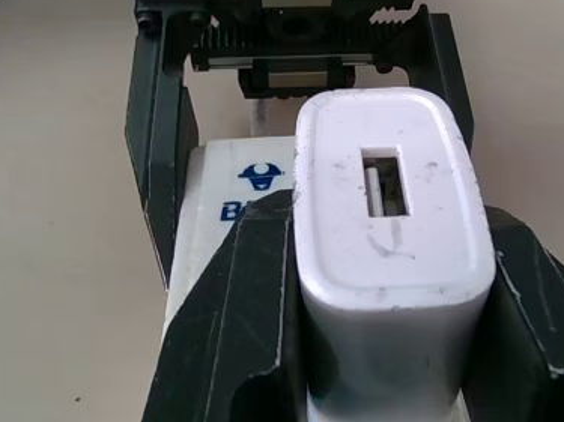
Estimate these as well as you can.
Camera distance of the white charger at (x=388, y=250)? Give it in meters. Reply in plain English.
Close to 0.07 meters.
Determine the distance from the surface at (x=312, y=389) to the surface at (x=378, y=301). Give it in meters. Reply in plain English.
0.02 meters
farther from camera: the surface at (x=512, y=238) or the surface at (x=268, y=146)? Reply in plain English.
That would be the surface at (x=268, y=146).
